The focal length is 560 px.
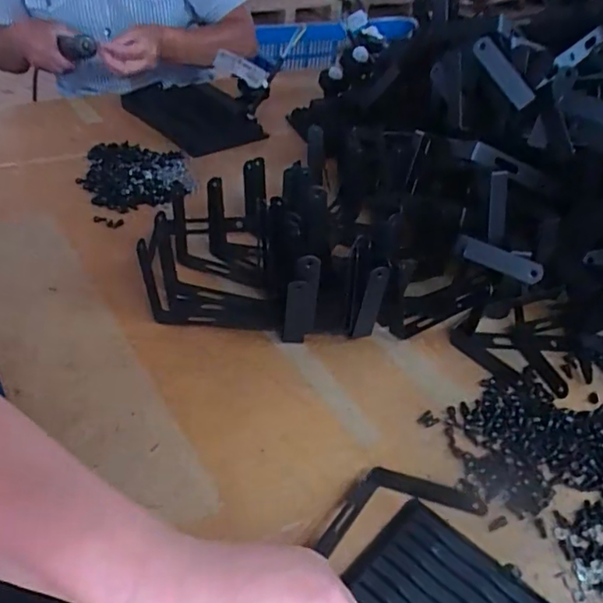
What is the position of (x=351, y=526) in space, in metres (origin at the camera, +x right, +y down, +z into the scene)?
(0.035, 0.156, 0.389)

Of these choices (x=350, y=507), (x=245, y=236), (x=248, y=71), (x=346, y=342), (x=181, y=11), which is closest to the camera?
(x=350, y=507)

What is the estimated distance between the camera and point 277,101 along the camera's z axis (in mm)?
942

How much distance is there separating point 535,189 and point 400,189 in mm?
140

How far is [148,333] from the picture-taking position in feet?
1.65

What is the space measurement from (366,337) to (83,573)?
0.33 meters

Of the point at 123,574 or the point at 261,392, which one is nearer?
the point at 123,574

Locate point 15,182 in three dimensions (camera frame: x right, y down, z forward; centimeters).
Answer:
(-35.0, -14.5, 68.8)

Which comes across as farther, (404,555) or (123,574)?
(404,555)

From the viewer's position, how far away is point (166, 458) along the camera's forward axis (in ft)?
1.34

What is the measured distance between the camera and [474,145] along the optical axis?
555 millimetres

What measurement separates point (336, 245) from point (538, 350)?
0.23 metres

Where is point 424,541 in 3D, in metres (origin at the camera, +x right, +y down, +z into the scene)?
(0.078, 0.152, 0.357)

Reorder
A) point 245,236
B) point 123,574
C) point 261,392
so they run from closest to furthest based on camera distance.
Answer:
point 123,574, point 261,392, point 245,236

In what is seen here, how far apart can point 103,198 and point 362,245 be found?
13.42 inches

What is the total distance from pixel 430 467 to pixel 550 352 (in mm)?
198

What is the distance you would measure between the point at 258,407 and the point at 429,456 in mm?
138

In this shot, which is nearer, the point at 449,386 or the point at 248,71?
the point at 449,386

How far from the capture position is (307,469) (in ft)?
1.36

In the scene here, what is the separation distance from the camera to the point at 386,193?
64.6 cm

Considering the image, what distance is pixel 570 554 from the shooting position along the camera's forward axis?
1.255 feet

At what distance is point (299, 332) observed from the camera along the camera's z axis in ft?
1.66

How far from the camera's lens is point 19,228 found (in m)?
0.61
